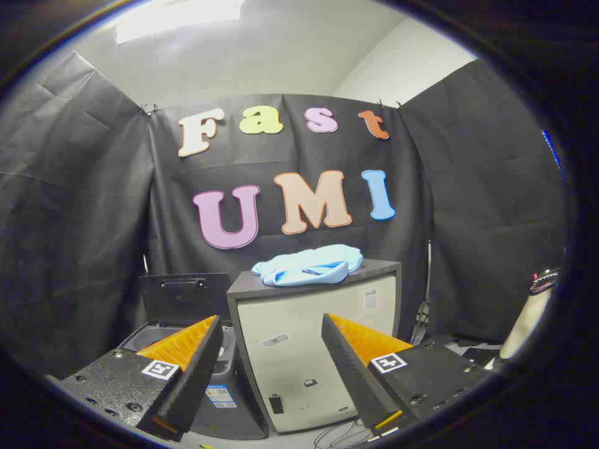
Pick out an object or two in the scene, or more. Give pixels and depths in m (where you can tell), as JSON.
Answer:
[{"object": "cream cabinet", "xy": [306, 349], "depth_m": 0.348}, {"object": "lid", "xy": [185, 296], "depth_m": 0.563}, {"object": "dark machine", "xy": [218, 386]}]

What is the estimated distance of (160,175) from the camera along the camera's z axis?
0.791m

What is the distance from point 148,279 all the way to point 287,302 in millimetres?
535

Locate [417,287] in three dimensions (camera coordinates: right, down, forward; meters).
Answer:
(0.680, 0.394, 0.969)

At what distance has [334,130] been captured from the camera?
39.16 inches

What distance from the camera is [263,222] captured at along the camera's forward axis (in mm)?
853

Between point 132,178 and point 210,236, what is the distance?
481mm

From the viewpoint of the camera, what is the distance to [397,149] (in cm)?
104.7

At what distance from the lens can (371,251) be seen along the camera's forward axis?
938mm

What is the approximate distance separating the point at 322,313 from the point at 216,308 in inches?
16.01

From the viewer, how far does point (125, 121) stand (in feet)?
1.847

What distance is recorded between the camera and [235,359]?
0.386 m

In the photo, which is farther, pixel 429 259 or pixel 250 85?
pixel 250 85

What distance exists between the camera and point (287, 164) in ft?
2.972

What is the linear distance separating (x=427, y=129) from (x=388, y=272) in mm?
1140

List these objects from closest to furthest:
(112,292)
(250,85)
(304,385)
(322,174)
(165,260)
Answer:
(304,385) < (112,292) < (165,260) < (322,174) < (250,85)

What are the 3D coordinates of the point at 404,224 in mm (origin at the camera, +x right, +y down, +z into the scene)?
(554, -4, 974)

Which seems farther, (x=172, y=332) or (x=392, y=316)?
(x=172, y=332)
